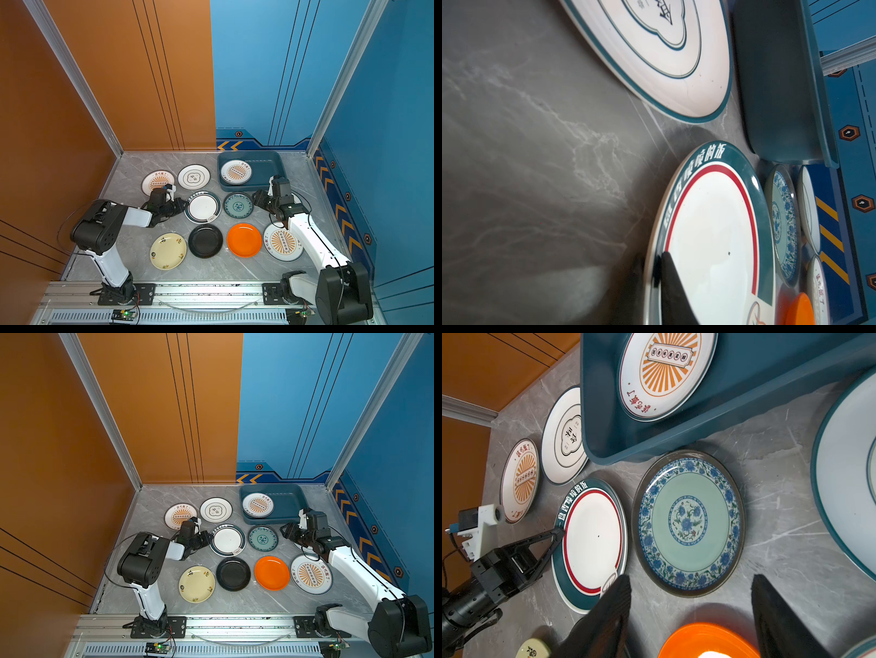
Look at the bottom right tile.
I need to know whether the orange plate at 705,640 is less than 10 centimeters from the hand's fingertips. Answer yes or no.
No
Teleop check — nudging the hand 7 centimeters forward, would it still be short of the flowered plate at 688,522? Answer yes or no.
Yes
